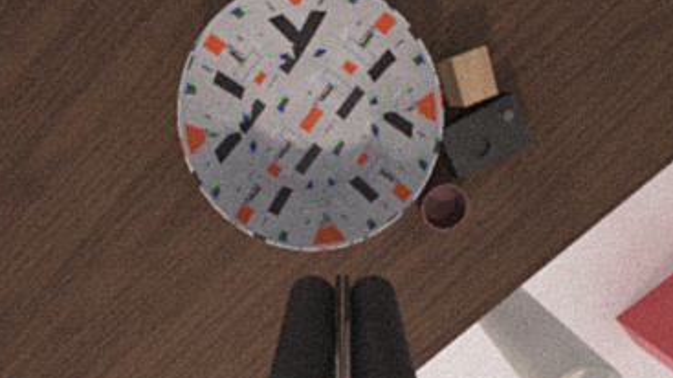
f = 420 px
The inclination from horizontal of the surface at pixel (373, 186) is 58 deg.
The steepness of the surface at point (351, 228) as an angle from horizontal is 72 deg.
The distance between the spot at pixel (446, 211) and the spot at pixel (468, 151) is 6cm.
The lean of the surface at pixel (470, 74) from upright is 90 deg.
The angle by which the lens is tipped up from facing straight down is 12 deg.
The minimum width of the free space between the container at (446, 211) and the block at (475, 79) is 7cm.
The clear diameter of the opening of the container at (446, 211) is 4cm.
